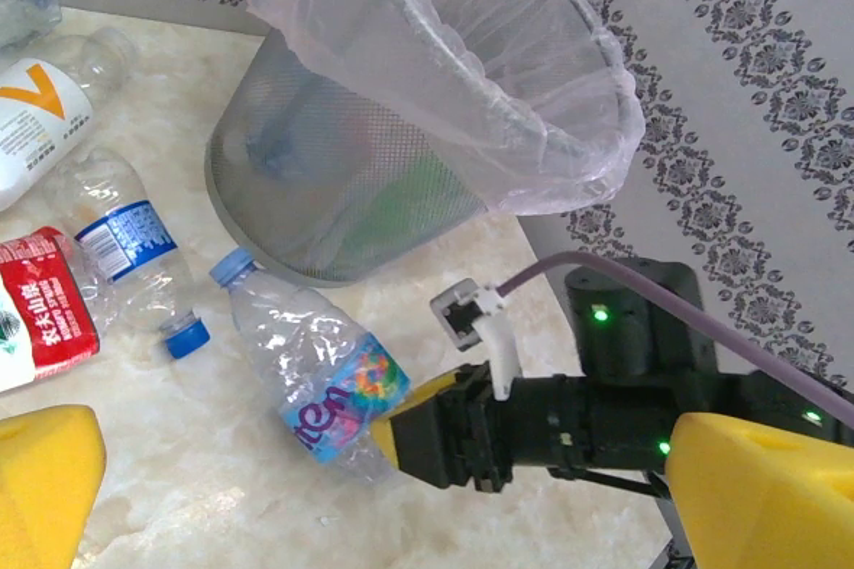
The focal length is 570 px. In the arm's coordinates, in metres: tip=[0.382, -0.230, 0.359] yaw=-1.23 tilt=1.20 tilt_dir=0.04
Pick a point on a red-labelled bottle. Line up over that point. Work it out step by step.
Red-labelled bottle: at (15, 320)
Where the gripper would land: below the picture
Error right in the picture ≈ -0.052 m
Error up in the picture ≈ 0.120 m
Picture right, in the arm's axes = (cos(yaw), sin(yaw)) = (cos(-1.23), sin(-1.23)) = (0.334, -0.942)
Picture up, in the arm's axes = (-sin(yaw), cos(yaw)) = (0.942, 0.334)
Move = error right · picture right + error up · picture up = -0.052 · (0.334, -0.942) + 0.120 · (0.942, 0.334) = (0.096, 0.089) m
Target = tip + move = (0.382, -0.230) + (0.096, 0.089) = (0.478, -0.141) m
Length of the move = √(0.096² + 0.089²) = 0.131 m
Already lined up (within 0.02 m)? 0.131 ≥ 0.02, so no
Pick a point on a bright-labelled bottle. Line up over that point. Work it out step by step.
Bright-labelled bottle: at (326, 378)
Where the gripper would land: below the picture
Error right in the picture ≈ 0.142 m
Error up in the picture ≈ 0.128 m
Picture right, in the arm's axes = (cos(yaw), sin(yaw)) = (cos(-1.23), sin(-1.23)) = (0.334, -0.942)
Picture up, in the arm's axes = (-sin(yaw), cos(yaw)) = (0.942, 0.334)
Move = error right · picture right + error up · picture up = 0.142 · (0.334, -0.942) + 0.128 · (0.942, 0.334) = (0.168, -0.091) m
Target = tip + move = (0.382, -0.230) + (0.168, -0.091) = (0.550, -0.321) m
Length of the move = √(0.168² + (-0.091)²) = 0.191 m
Already lined up (within 0.02 m)? 0.191 ≥ 0.02, so no
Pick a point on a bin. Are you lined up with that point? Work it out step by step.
Bin: at (311, 188)
Where the gripper would land: below the picture
Error right in the picture ≈ 0.093 m
Error up in the picture ≈ 0.249 m
Picture right, in the arm's axes = (cos(yaw), sin(yaw)) = (cos(-1.23), sin(-1.23)) = (0.334, -0.942)
Picture up, in the arm's axes = (-sin(yaw), cos(yaw)) = (0.942, 0.334)
Move = error right · picture right + error up · picture up = 0.093 · (0.334, -0.942) + 0.249 · (0.942, 0.334) = (0.266, -0.004) m
Target = tip + move = (0.382, -0.230) + (0.266, -0.004) = (0.648, -0.234) m
Length of the move = √(0.266² + (-0.004)²) = 0.266 m
Lined up (within 0.02 m)? 0.266 ≥ 0.02, so no
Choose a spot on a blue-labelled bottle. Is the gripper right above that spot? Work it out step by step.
Blue-labelled bottle: at (132, 242)
Where the gripper would land: below the picture
Error right in the picture ≈ -0.005 m
Error up in the picture ≈ 0.196 m
Picture right, in the arm's axes = (cos(yaw), sin(yaw)) = (cos(-1.23), sin(-1.23)) = (0.334, -0.942)
Picture up, in the arm's axes = (-sin(yaw), cos(yaw)) = (0.942, 0.334)
Move = error right · picture right + error up · picture up = -0.005 · (0.334, -0.942) + 0.196 · (0.942, 0.334) = (0.183, 0.070) m
Target = tip + move = (0.382, -0.230) + (0.183, 0.070) = (0.565, -0.160) m
Length of the move = √(0.183² + 0.070²) = 0.196 m
Lined up (within 0.02 m)? 0.196 ≥ 0.02, so no
